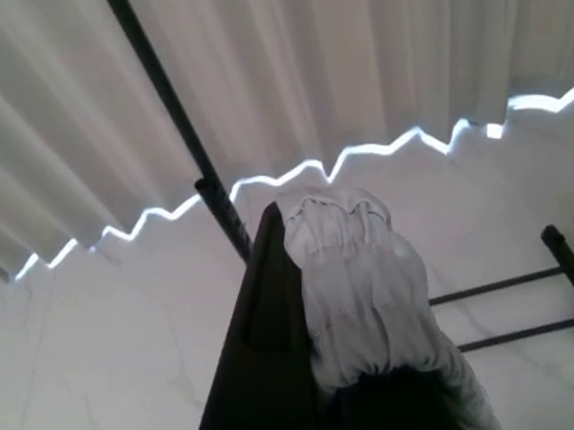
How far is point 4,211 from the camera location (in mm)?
1531

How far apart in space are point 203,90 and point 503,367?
1113 millimetres

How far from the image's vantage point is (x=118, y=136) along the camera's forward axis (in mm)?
1414

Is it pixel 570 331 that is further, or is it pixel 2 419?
pixel 2 419

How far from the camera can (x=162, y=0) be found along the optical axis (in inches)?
44.81

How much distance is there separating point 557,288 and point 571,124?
0.61 metres

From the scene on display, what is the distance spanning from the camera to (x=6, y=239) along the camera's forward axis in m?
1.63

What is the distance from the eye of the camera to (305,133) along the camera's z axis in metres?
1.53

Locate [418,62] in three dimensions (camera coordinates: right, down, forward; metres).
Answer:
(0.395, -0.460, 1.383)

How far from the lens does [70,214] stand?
161.0cm

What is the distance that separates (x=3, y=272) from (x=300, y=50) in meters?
1.42

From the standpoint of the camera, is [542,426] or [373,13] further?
[373,13]

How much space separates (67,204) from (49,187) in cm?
9.7

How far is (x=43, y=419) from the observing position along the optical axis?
1319 millimetres

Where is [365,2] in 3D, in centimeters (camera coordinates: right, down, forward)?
(20.6, -56.3, 120.8)

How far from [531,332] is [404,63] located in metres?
0.83

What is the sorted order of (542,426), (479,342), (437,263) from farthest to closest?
(437,263) → (479,342) → (542,426)

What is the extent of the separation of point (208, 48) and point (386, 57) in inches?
20.52

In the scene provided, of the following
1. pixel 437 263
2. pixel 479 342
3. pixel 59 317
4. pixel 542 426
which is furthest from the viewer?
pixel 59 317

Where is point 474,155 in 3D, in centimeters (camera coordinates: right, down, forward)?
(61.7, -19.5, 152.2)

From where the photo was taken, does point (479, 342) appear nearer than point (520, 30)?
Yes

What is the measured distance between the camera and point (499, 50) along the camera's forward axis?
1.35 meters

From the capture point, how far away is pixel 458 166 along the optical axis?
4.959 feet
